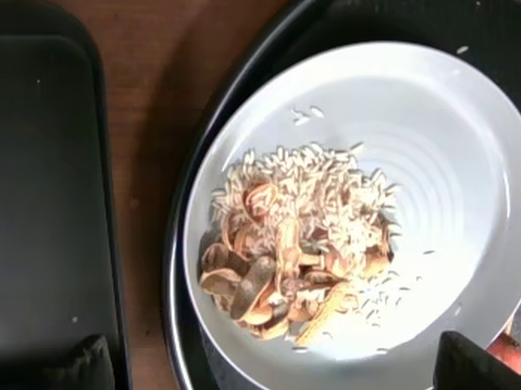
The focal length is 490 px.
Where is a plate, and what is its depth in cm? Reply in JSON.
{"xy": [406, 102], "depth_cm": 24.0}
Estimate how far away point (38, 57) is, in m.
0.21
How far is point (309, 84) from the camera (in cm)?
22.6
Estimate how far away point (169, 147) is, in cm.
22.9
